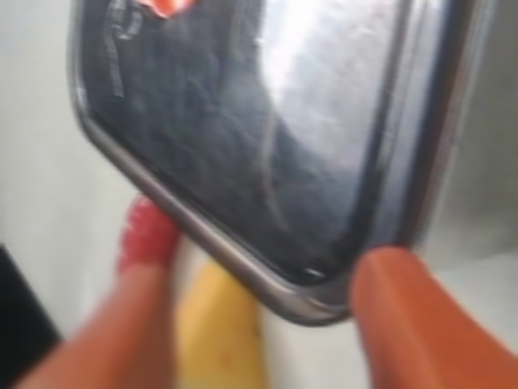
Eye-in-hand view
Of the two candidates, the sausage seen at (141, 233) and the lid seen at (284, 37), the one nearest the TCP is the lid.
